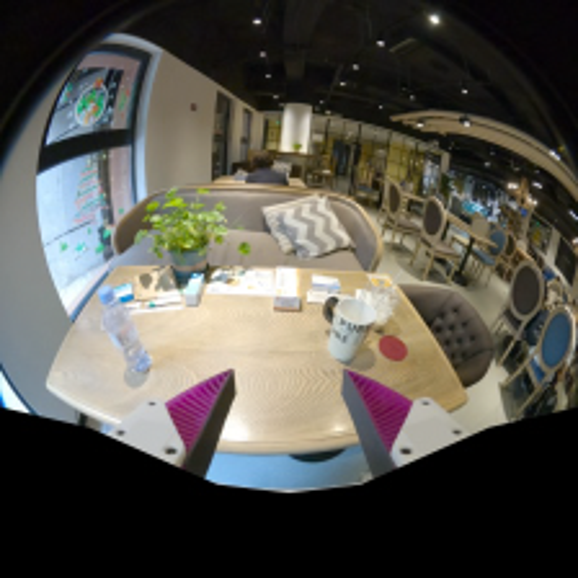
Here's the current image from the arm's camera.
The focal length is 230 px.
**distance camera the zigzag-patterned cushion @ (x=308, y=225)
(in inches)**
55.6

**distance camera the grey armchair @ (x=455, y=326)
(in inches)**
33.7

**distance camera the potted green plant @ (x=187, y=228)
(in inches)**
23.5

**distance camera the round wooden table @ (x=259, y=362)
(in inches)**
19.2

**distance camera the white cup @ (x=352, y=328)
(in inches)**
17.5

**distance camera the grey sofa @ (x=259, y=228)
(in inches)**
64.9

